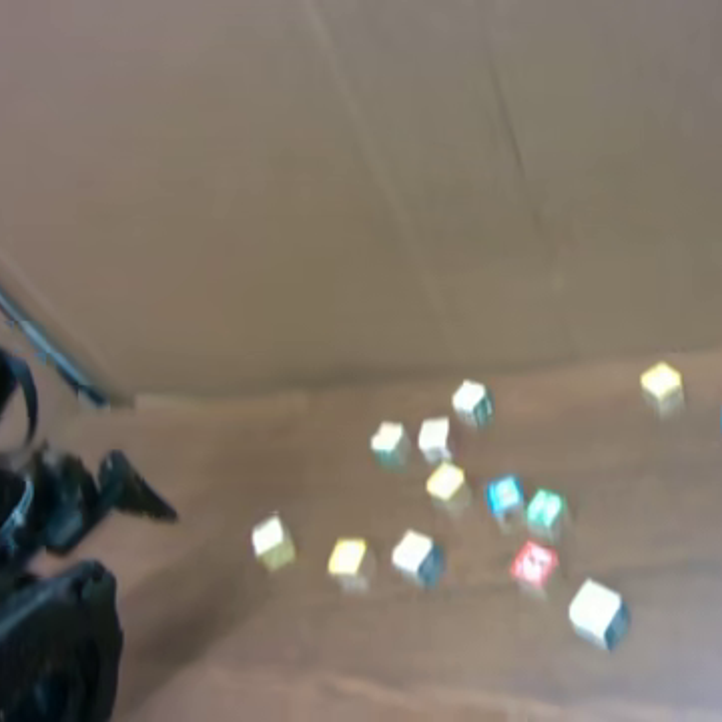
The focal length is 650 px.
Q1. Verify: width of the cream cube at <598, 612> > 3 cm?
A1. yes

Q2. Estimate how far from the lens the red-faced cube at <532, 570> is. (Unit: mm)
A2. Roughly 533 mm from the viewpoint.

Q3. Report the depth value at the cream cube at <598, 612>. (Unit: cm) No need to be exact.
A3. Roughly 49 cm from the viewpoint.

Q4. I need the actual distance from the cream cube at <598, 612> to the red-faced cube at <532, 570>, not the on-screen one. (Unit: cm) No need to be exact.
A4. Roughly 7 cm.

